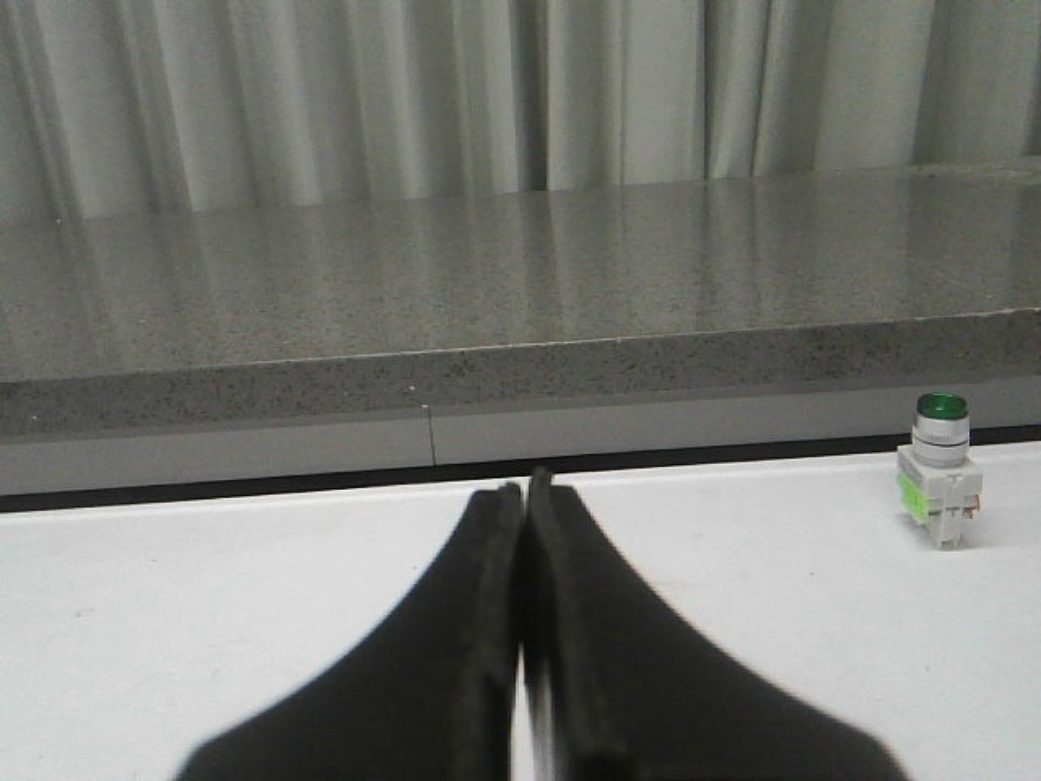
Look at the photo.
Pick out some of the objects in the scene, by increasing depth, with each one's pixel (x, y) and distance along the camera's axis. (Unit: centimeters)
white bottle with green cap: [940, 485], 42.3 cm
gray curtain: [108, 106], 108.5 cm

